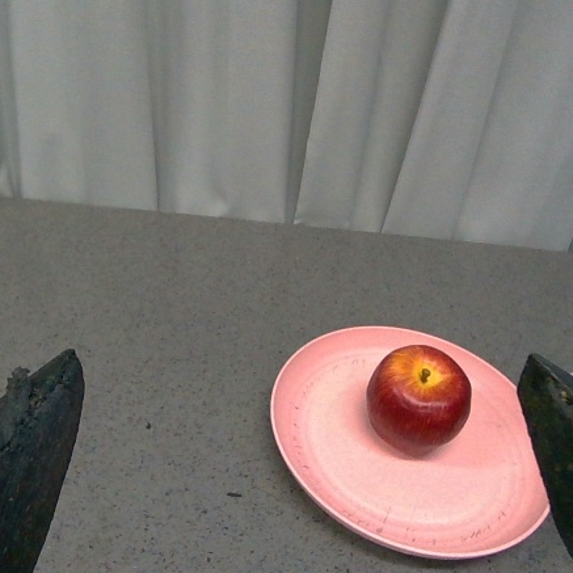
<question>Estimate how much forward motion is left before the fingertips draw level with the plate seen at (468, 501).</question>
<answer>17.4 centimeters</answer>
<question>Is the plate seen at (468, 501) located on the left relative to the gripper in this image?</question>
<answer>no</answer>
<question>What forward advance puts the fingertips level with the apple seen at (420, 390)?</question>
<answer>21.6 centimeters</answer>
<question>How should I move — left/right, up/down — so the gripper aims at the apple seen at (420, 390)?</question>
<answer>right 11.9 centimeters, down 20.3 centimeters</answer>
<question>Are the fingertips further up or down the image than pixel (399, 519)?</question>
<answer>up</answer>
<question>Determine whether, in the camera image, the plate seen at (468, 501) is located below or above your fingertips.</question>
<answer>below</answer>
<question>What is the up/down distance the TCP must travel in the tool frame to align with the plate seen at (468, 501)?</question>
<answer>down 27.7 centimeters</answer>
